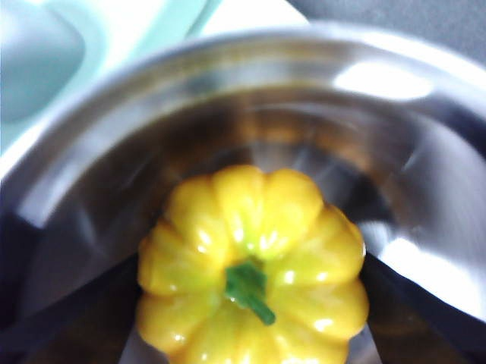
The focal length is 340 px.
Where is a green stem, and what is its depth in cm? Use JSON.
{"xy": [250, 289], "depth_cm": 9.1}
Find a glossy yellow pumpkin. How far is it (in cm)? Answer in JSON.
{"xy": [251, 262], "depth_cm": 9.6}
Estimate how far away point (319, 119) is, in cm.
13.9
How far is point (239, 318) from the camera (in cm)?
8.9
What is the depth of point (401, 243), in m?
0.156
